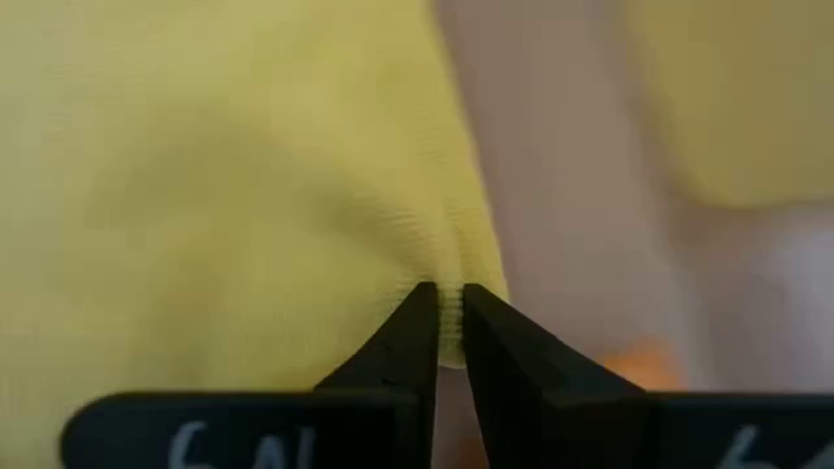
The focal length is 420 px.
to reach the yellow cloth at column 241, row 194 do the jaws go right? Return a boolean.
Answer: False
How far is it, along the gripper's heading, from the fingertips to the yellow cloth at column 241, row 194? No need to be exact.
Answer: Roughly 4 centimetres
